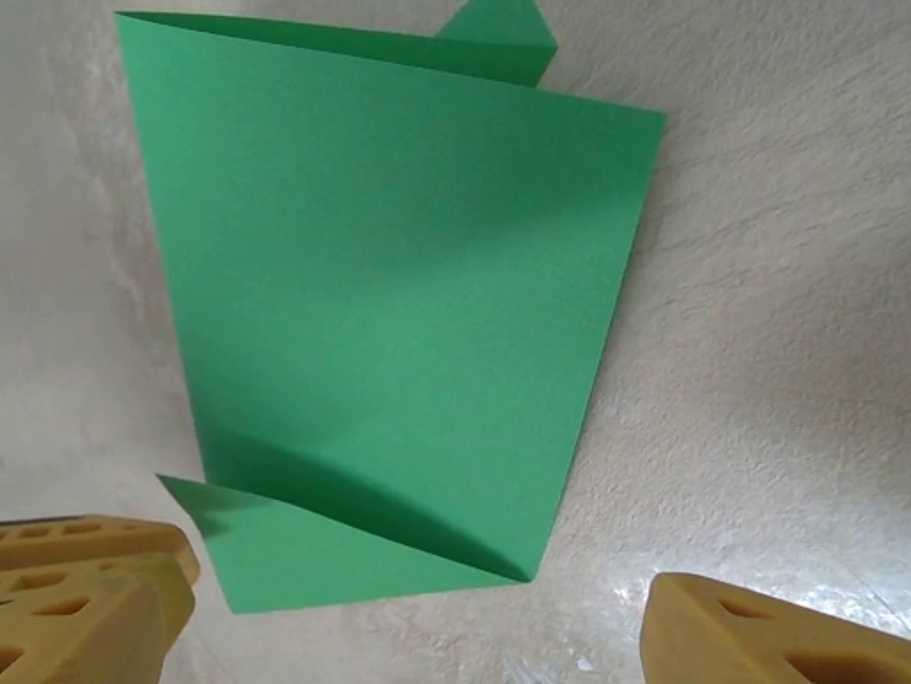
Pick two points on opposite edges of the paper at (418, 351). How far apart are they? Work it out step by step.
Real span ≈ 12.4 cm
Endpoints: (387, 34), (442, 589)
Span in the image = sqrt((442 - 387)^2 + (589 - 34)^2) = 558 px
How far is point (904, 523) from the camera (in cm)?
10.2
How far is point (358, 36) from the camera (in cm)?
13.0
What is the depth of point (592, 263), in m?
0.119
